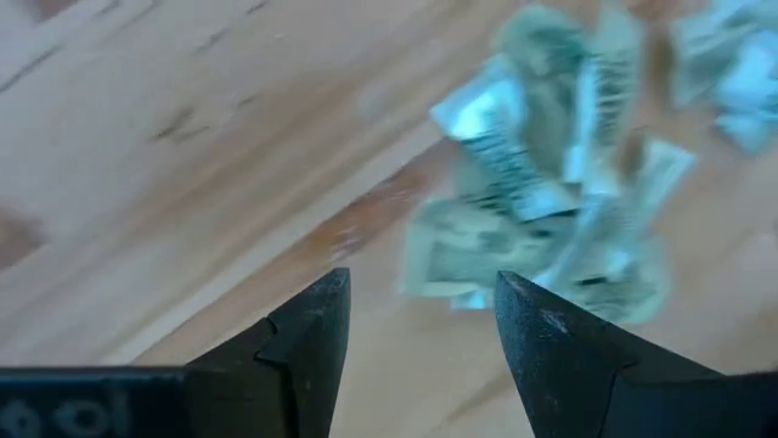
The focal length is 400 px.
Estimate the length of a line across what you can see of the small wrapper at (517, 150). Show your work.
Actual size ≈ 5.9 cm
Edge pixels: (465, 86), (566, 210)
Size in pixels = √((566 - 465)² + (210 - 86)²) = 160 px
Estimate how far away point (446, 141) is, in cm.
13.9
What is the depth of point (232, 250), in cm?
13.0
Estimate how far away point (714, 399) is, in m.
0.04
